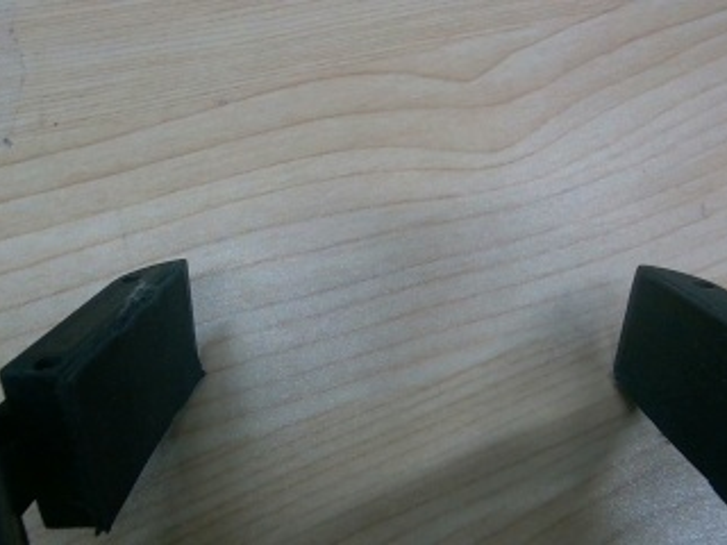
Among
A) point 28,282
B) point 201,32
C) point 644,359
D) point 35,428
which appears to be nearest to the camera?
point 35,428

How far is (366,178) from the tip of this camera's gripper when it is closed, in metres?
0.032

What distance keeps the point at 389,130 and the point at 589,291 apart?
2.44 inches

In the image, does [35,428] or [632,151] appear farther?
[632,151]

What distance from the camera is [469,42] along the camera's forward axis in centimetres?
14.2

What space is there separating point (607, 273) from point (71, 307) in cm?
11.7

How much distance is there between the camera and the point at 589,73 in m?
0.137

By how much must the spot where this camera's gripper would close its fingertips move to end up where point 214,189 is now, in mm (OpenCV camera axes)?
(-45, -27, 5)

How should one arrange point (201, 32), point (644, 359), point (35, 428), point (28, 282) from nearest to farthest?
1. point (35, 428)
2. point (644, 359)
3. point (28, 282)
4. point (201, 32)

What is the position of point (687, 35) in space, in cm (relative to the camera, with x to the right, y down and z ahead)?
(9.5, -7.0, 14.4)

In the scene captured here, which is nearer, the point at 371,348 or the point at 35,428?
the point at 35,428

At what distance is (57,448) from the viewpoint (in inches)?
2.37

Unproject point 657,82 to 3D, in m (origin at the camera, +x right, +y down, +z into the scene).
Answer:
(0.081, -0.052, 0.136)

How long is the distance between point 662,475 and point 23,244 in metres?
0.141

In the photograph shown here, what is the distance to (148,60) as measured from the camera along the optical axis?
0.137 m

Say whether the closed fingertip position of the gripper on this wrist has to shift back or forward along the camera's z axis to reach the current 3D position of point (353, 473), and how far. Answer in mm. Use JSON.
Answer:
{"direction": "back", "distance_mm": 23}

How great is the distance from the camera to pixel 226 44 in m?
0.140

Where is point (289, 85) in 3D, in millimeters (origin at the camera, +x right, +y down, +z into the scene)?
(-20, -51, 133)

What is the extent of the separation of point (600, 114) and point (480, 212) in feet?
0.154

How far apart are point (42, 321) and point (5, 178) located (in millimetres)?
42

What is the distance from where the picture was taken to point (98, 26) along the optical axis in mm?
143

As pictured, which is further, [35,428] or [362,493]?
[362,493]

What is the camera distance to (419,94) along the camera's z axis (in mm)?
132

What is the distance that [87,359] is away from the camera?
0.204 feet

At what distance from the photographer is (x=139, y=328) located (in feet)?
0.240

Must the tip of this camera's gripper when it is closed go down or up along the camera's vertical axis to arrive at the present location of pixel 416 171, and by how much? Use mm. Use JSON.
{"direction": "up", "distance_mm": 32}

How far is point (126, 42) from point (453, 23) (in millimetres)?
95
